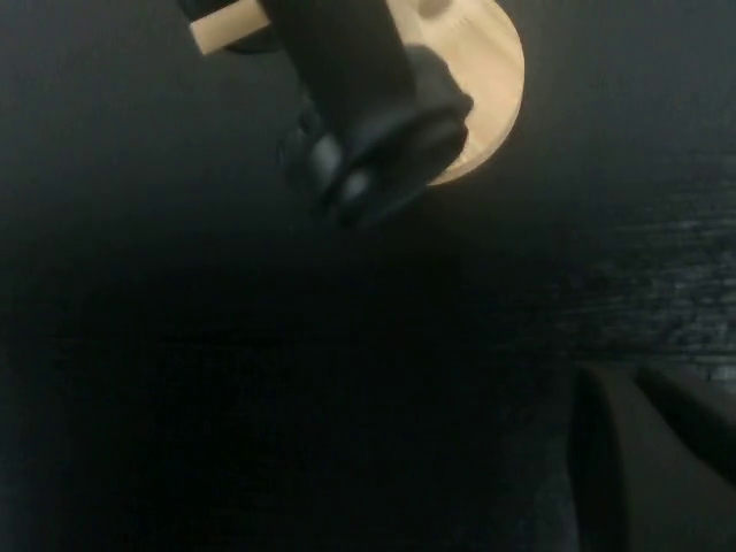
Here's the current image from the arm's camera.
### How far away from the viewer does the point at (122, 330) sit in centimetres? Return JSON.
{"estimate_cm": 43.0}

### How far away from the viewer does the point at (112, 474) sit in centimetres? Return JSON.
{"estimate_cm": 41.7}

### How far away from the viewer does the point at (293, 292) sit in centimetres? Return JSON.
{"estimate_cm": 41.2}

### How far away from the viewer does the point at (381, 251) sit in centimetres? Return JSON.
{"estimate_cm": 40.5}

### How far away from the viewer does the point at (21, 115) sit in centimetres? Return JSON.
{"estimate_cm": 47.0}

